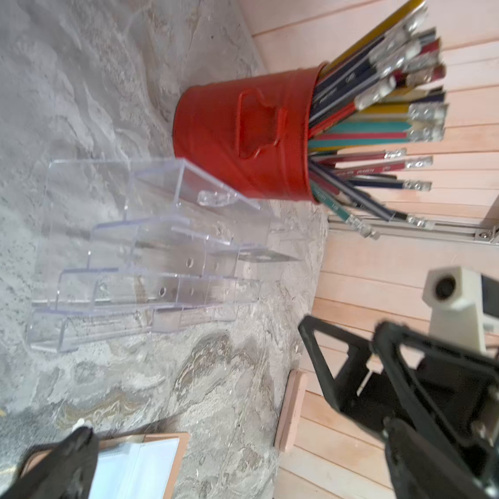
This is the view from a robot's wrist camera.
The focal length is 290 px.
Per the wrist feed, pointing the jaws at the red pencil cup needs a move up.
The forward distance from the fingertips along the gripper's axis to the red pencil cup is 0.170 meters.
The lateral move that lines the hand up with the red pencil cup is 0.004 meters to the right.
